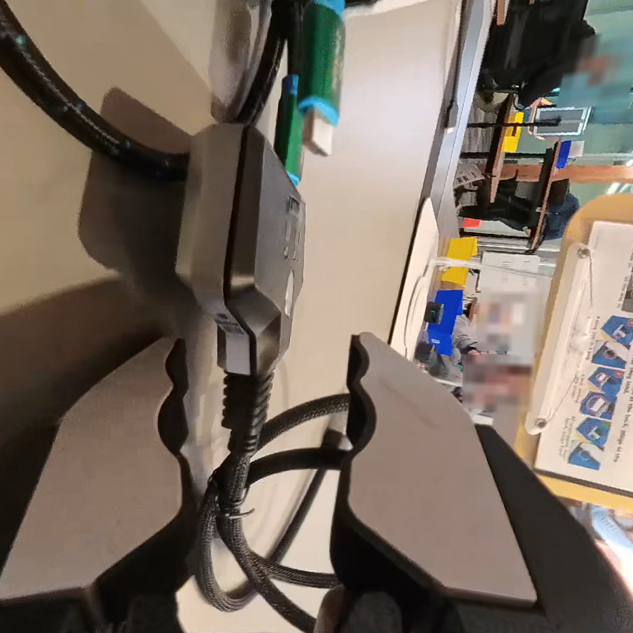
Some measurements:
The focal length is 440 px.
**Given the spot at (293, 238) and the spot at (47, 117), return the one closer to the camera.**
the spot at (47, 117)

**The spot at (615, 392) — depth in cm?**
roughly 51.2 centimetres

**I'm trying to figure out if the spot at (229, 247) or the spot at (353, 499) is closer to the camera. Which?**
the spot at (353, 499)

